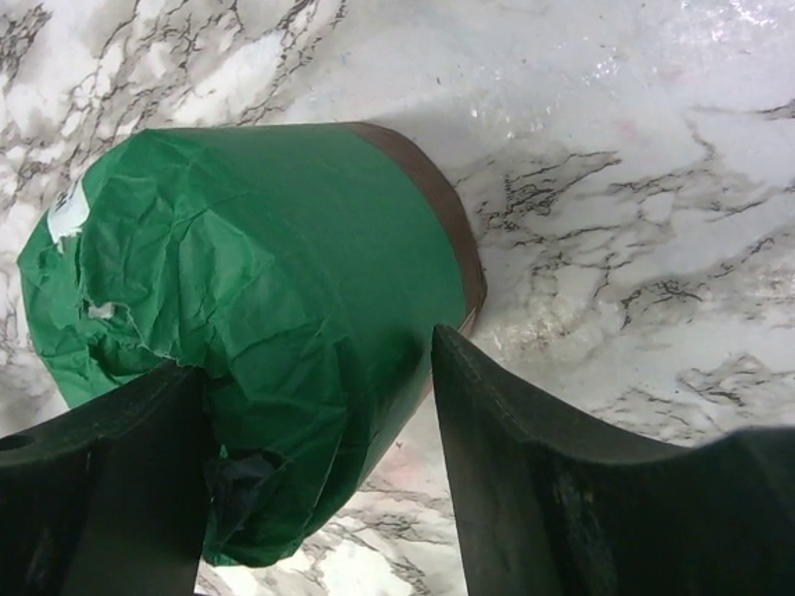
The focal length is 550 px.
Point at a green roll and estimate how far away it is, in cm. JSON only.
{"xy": [287, 261], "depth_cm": 11.7}
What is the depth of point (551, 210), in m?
0.197
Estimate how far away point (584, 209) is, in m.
0.191
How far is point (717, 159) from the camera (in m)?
0.168
